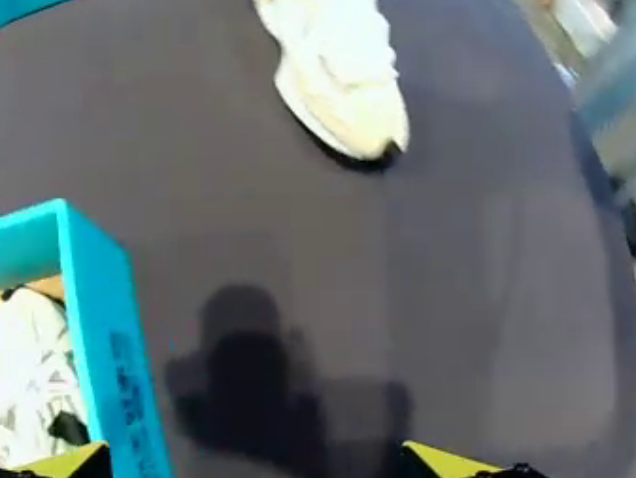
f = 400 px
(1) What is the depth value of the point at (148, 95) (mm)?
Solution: 395 millimeters
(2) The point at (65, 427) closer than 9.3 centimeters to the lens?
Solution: No
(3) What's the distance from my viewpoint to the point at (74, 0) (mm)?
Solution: 426 millimeters
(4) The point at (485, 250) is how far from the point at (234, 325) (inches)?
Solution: 11 inches
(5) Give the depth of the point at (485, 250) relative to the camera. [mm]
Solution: 410 millimeters
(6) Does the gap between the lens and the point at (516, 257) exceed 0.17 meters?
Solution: Yes
